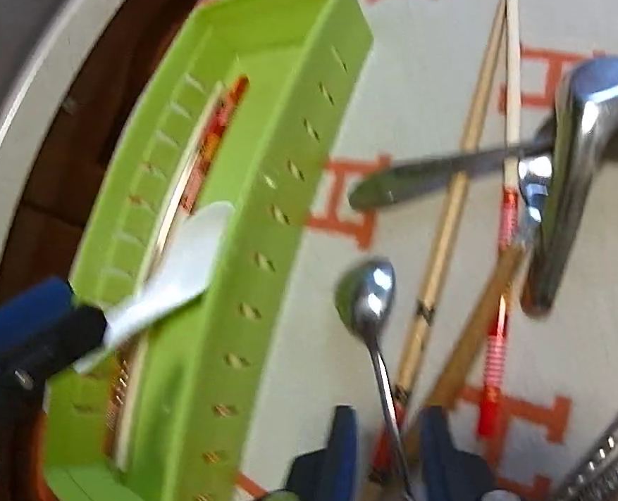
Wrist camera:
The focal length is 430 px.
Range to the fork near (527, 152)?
Around 14.7 cm
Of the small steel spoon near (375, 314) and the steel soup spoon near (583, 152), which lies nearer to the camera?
The steel soup spoon
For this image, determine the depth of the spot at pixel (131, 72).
Around 37.4 cm
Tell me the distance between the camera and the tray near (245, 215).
Around 15.7 cm
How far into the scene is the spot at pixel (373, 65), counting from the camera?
Around 20.7 cm
